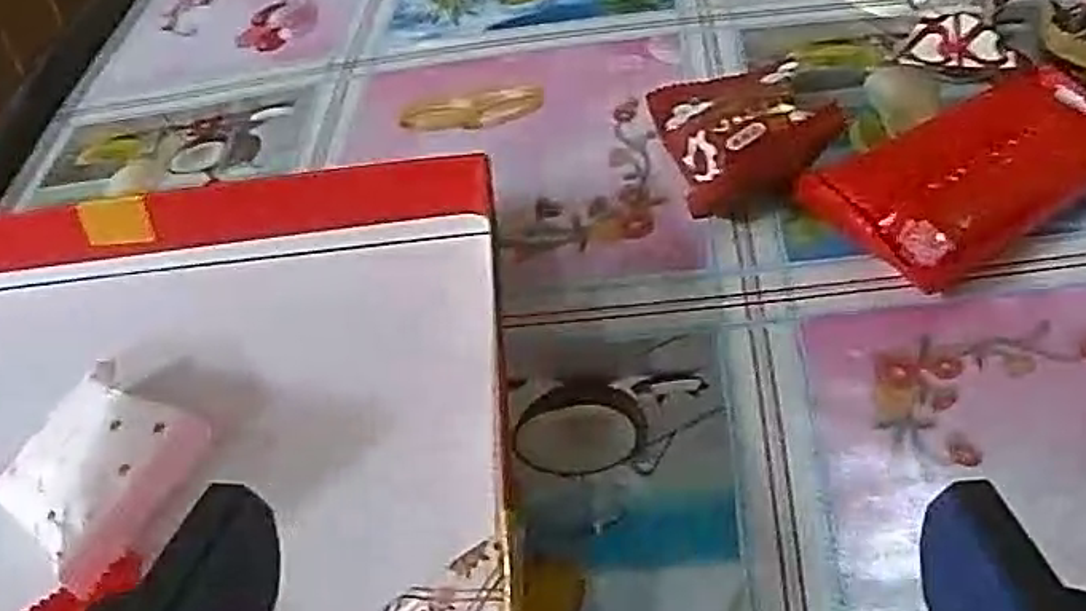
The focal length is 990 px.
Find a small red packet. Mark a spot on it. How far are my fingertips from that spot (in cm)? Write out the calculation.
Where the fingertips would meet: at (594, 486), depth: about 13.1 cm
Small red packet: at (739, 139), depth: about 28.8 cm
Forward = object depth - fingertip depth = 28.8 - 13.1 = 15.7 cm
Right of the fingertips: about 4.2 cm
Down from the fingertips: about -6.2 cm
Total distance = sqrt(forward^2 + right^2 + down^2) = sqrt(15.7^2 + 4.2^2 + (-6.2)^2) = 17.4 cm
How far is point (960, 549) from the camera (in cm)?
10.1
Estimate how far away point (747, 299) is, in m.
0.27
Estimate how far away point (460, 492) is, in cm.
22.7
